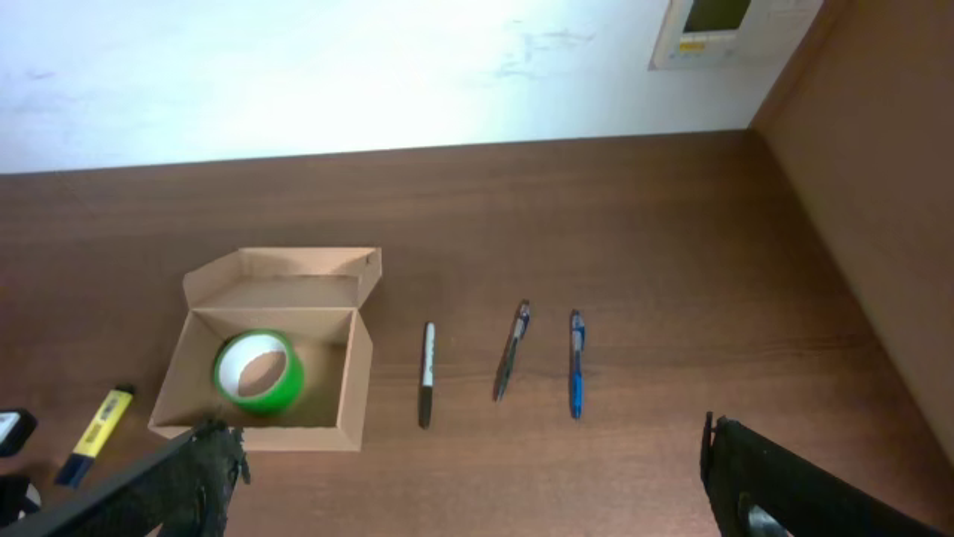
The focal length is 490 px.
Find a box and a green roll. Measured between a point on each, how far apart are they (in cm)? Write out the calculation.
Box: at (292, 291), depth: about 60.4 cm
Green roll: at (257, 343), depth: about 58.7 cm
Offset across the image: about 7.3 cm
Depth offset = 60.4 - 58.7 = 1.7 cm
Straight-line distance = sqrt(offset across the image^2 + depth offset^2) = sqrt(7.3^2 + 1.7^2) = 7.5 cm
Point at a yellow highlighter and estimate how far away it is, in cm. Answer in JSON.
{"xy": [117, 402], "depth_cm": 57.3}
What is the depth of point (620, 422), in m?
0.57
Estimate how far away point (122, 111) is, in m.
0.72
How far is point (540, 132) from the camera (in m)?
0.82
